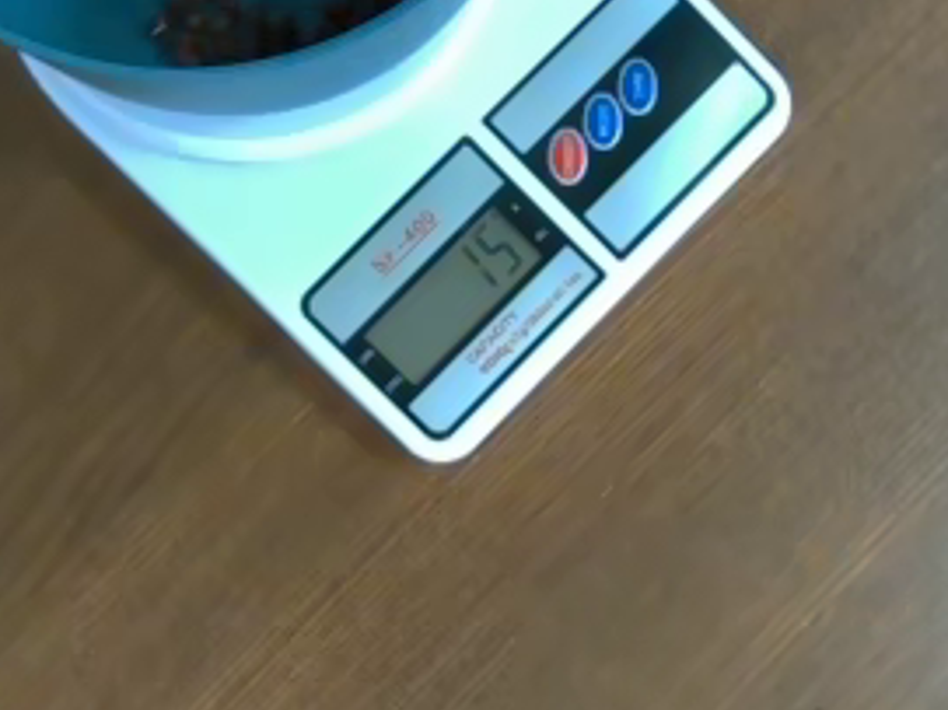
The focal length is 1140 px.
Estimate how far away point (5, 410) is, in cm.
32.9
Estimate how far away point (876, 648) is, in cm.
32.7
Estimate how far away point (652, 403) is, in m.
0.333
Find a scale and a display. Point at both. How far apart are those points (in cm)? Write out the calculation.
Scale: at (439, 211), depth ≈ 31.7 cm
Display: at (487, 264), depth ≈ 31.8 cm
Difference across the image ≈ 2.0 cm
Depth difference = 31.8 - 31.7 = 0.1 cm
Straight-line distance = √(difference across the image² + depth difference²) = √(2.0² + 0.1²) = 2.0 cm
